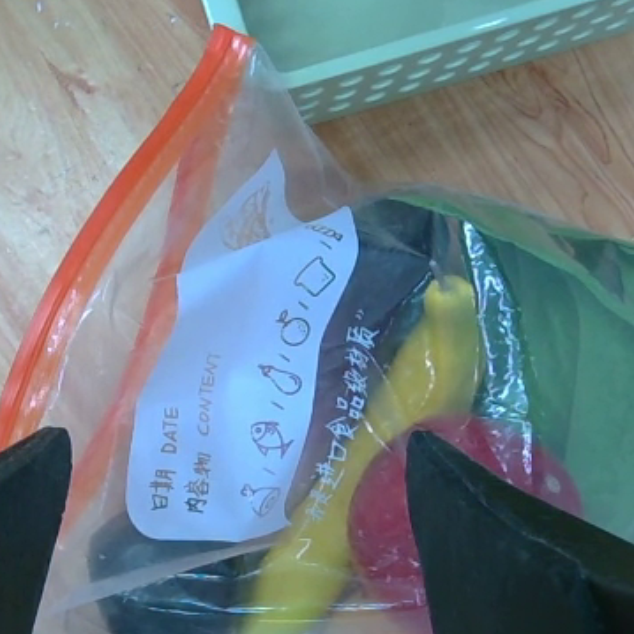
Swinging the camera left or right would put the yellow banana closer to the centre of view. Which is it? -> right
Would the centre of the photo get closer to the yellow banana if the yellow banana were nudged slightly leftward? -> yes
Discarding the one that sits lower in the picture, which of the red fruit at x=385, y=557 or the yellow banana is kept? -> the yellow banana
